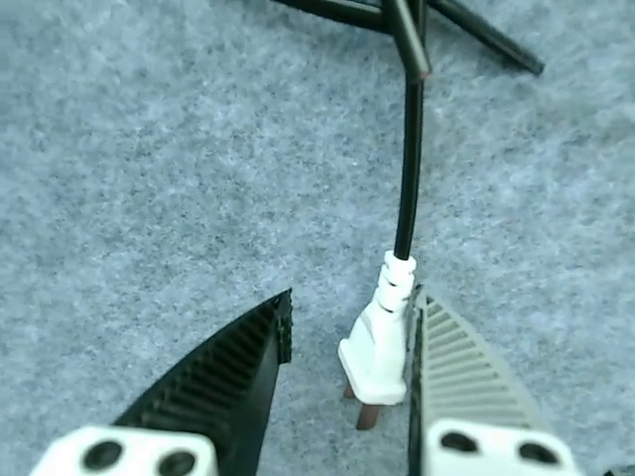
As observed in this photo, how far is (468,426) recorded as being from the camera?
0.248ft

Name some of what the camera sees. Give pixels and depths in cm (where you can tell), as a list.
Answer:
- white two-prong plug (379,342)
- grey felt table (150,149): 11.9 cm

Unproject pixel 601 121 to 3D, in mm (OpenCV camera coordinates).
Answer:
(69, -29, 108)

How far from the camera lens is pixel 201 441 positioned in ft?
0.241

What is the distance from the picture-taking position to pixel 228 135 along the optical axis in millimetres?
116

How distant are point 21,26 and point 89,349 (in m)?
0.095

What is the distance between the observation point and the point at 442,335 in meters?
0.102

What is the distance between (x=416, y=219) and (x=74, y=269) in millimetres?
101

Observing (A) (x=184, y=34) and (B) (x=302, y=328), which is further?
(B) (x=302, y=328)

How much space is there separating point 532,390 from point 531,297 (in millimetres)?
33

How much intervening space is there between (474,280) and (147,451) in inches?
3.66

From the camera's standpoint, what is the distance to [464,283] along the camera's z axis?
12.7 cm

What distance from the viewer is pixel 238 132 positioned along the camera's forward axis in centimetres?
11.6

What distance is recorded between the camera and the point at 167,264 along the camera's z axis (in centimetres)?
13.2

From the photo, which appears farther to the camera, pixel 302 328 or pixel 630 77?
pixel 302 328

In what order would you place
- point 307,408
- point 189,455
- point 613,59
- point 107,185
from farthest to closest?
point 307,408
point 107,185
point 613,59
point 189,455

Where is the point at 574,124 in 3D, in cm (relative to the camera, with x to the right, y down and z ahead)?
(6.2, -2.8, 10.9)

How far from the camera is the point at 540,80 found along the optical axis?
0.106 m
